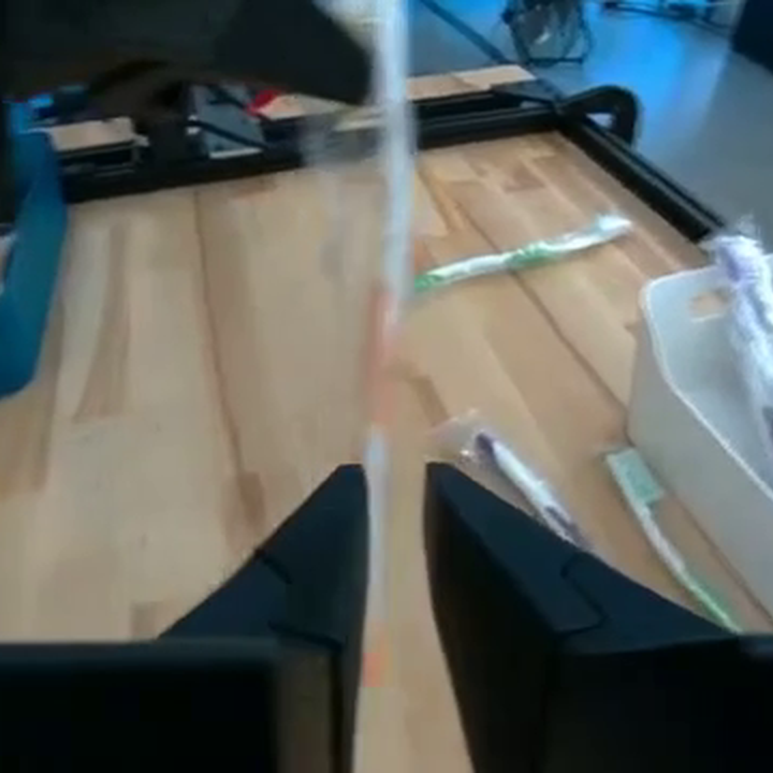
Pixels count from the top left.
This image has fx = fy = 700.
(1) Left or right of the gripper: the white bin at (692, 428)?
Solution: Right
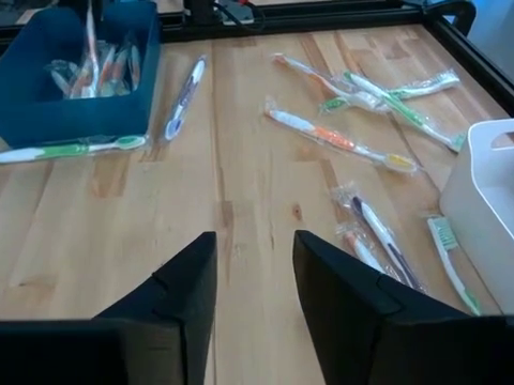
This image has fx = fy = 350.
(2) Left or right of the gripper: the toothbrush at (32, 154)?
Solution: Left
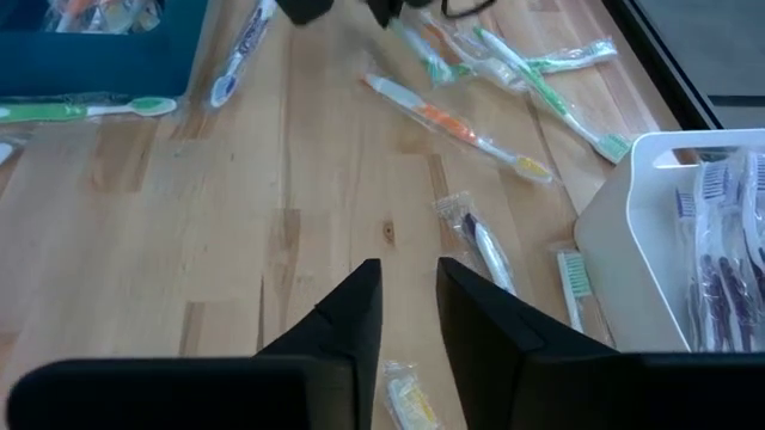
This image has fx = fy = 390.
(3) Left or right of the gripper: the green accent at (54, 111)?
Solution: Left
